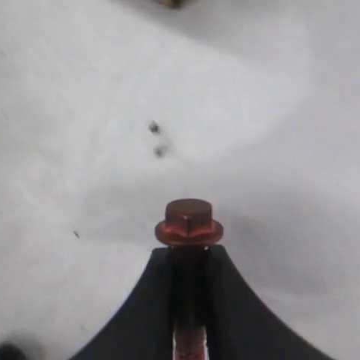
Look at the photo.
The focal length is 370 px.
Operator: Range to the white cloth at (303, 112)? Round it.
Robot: around 15 cm
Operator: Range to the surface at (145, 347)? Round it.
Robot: around 7 cm
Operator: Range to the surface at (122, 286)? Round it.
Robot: around 16 cm
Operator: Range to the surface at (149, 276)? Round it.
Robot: around 10 cm
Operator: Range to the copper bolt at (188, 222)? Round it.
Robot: around 10 cm
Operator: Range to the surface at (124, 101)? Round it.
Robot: around 15 cm
